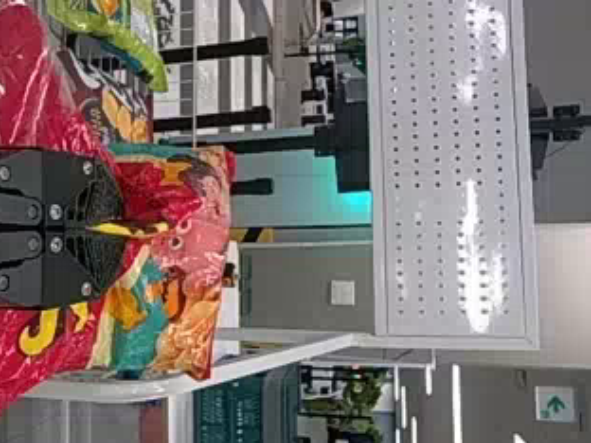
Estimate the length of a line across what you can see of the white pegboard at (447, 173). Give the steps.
Real span ≈ 18.9 cm
Edge pixels: (374, 176), (529, 171)
Span in the image = sqrt((529 - 374)^2 + (176 - 171)^2) = 155 px
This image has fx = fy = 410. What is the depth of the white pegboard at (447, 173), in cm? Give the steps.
Distance from the camera = focal length * real span / span in the image = 410 * 18.9 / 155 = 50.0 cm
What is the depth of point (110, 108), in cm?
43.9
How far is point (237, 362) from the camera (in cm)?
39.1
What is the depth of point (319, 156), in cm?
145.1
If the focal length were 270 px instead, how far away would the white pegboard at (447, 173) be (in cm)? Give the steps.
Distance from the camera = focal length * real span / span in the image = 270 * 18.9 / 155 = 32.9 cm
